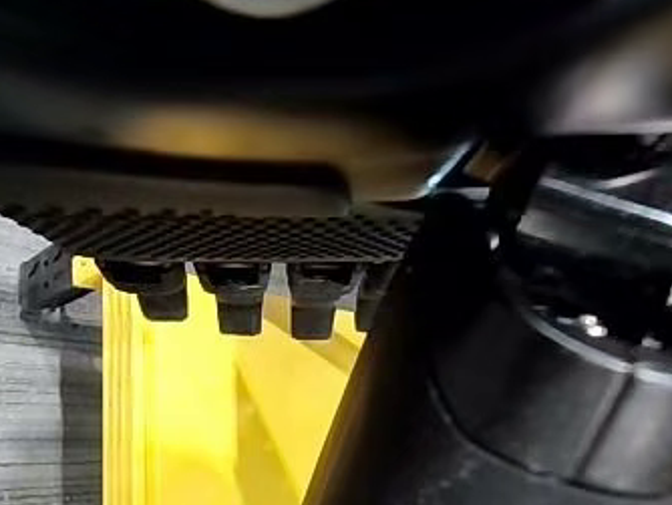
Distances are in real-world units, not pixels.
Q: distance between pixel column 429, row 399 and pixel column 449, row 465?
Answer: 0.7 cm
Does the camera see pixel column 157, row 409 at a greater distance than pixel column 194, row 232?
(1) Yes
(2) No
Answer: (1)
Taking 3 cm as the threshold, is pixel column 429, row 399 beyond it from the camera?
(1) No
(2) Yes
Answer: (2)
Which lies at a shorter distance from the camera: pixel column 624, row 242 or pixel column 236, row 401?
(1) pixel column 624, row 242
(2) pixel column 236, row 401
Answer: (1)
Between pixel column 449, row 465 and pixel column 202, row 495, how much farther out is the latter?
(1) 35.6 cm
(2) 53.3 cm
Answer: (1)
